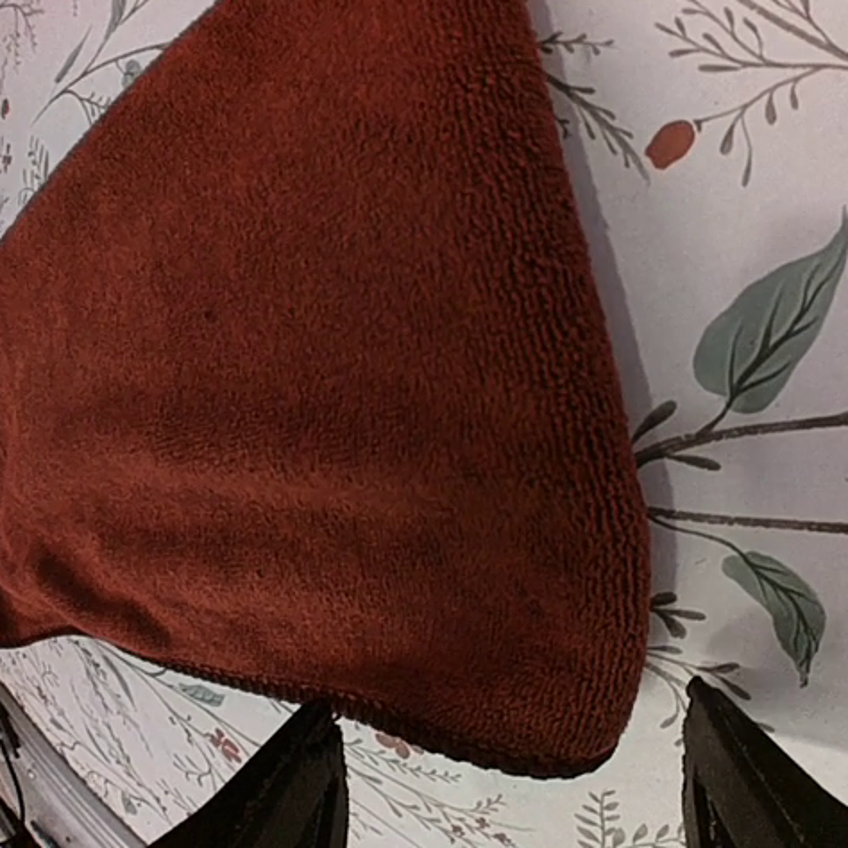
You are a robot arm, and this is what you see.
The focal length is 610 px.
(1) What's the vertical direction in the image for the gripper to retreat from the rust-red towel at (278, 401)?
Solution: Down
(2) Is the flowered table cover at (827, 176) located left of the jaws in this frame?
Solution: No
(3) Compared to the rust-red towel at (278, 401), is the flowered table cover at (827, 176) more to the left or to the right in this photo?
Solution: Right
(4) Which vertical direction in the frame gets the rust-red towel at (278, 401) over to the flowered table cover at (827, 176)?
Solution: Up
